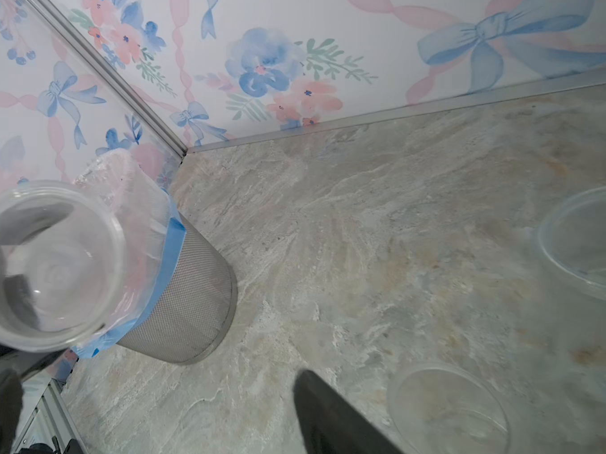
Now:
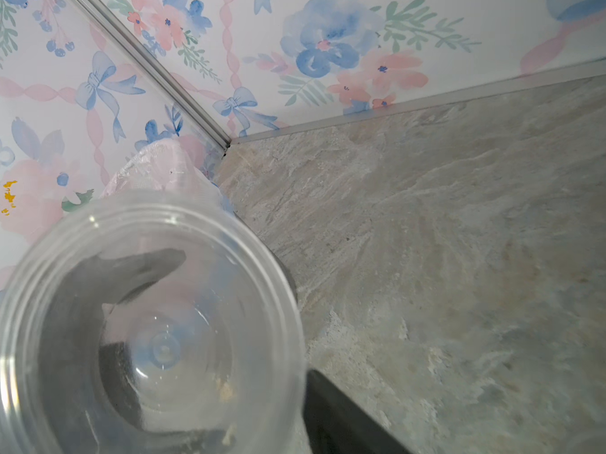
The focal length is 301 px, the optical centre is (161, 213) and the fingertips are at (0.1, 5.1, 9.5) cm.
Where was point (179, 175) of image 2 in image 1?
[128, 182]
